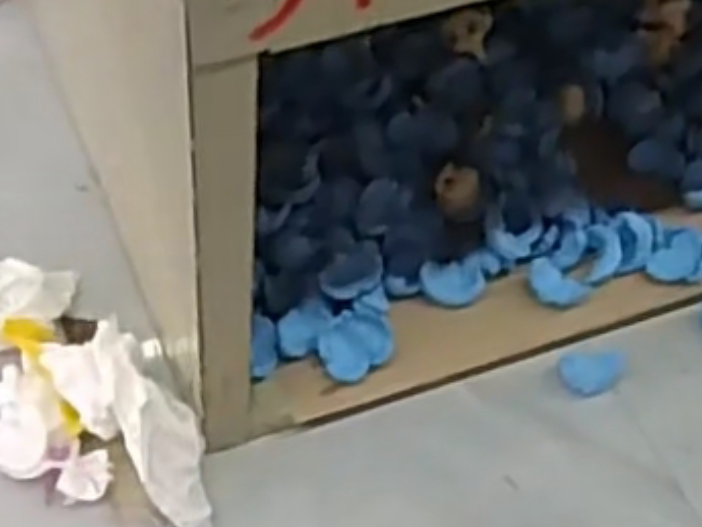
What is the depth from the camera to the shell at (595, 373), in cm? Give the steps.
Opposite edges: (556, 370), (624, 370)
Real size across the view ≈ 3.0 cm
Size in pixels = 624 − 556 = 68 px
Focal length ≈ 1230 px
Distance from the camera = focal length × real size ÷ size in pixels = 1230 × 3.0 ÷ 68 = 54.3 cm
